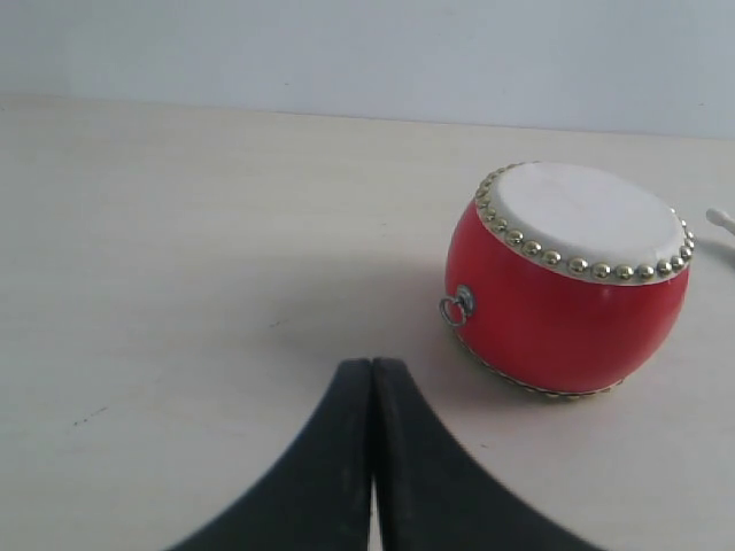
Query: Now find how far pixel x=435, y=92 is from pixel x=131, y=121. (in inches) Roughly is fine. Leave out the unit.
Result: 13
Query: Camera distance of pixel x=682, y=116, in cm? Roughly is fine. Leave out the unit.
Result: 70
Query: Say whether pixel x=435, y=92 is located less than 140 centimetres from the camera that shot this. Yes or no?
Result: yes
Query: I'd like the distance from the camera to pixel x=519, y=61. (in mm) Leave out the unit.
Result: 646
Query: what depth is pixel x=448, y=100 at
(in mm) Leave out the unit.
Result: 669
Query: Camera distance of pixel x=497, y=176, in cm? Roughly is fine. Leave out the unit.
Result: 35
